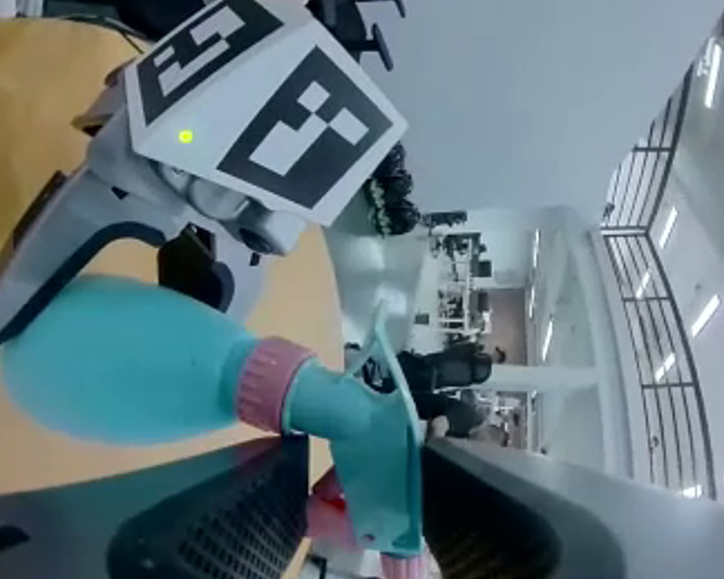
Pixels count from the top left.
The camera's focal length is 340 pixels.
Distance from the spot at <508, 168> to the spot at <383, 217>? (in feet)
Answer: roughly 4.3 feet
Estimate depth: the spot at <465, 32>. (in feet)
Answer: roughly 6.1 feet
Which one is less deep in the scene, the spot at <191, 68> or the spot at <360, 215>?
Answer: the spot at <191, 68>
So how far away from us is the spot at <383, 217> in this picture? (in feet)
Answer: roughly 11.2 feet
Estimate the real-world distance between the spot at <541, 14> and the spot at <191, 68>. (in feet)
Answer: roughly 8.5 feet
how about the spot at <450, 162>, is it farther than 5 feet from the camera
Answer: yep
